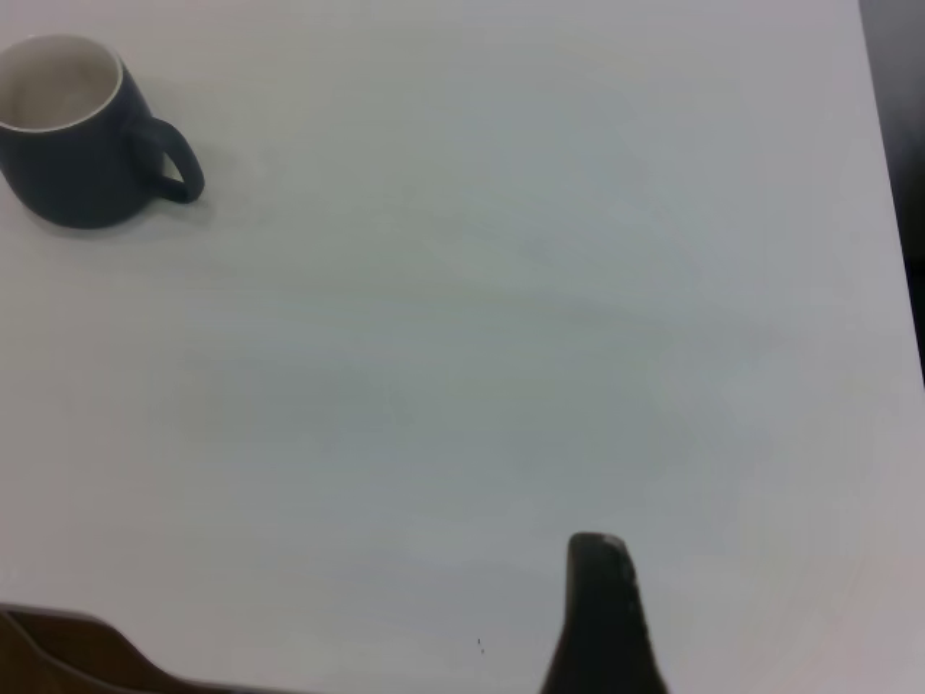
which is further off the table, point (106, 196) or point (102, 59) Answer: point (102, 59)
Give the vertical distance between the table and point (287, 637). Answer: 0.000 metres
